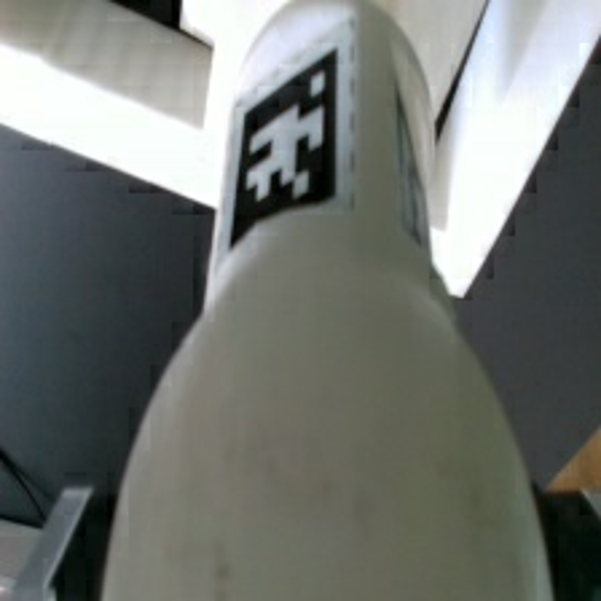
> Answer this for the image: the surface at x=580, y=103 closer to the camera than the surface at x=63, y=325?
yes
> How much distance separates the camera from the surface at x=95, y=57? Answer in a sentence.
In this image, the depth of the surface at x=95, y=57 is roughly 15.2cm.
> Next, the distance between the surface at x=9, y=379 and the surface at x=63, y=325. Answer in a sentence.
The Euclidean distance from the surface at x=9, y=379 to the surface at x=63, y=325 measures 6.0cm.
